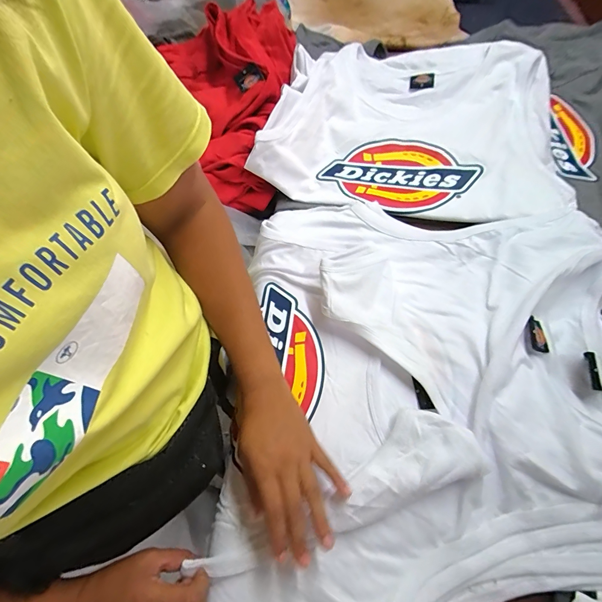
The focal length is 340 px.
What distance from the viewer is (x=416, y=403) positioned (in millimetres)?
386

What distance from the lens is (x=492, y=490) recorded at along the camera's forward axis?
0.346 metres

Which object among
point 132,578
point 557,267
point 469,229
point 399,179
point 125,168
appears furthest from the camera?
point 399,179

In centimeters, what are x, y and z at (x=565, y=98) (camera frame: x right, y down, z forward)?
(53.7, -41.0, 69.1)

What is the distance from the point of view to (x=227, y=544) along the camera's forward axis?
345 millimetres

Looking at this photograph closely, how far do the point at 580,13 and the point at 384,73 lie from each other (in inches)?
42.74

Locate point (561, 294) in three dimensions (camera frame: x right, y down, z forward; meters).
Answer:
(0.319, -0.008, 0.417)

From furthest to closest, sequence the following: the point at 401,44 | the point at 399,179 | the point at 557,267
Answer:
the point at 401,44
the point at 399,179
the point at 557,267

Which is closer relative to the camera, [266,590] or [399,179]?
[266,590]

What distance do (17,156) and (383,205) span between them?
45.5 cm

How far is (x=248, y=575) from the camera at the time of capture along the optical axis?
33.1 cm

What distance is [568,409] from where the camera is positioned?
0.372 metres

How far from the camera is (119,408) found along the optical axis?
0.767ft

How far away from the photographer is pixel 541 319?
0.414 m

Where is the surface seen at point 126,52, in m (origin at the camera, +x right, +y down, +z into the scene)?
(-0.105, -0.150, 0.205)

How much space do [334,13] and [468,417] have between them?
1040 mm

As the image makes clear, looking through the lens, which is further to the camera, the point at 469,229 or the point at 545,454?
the point at 469,229

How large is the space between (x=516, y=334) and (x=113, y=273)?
41.1cm

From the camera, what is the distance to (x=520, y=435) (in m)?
0.349

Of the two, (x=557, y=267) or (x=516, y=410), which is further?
(x=557, y=267)

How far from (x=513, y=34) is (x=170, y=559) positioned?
45.48 inches

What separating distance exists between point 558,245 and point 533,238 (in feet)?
0.094

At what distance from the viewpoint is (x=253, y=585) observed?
0.330 meters
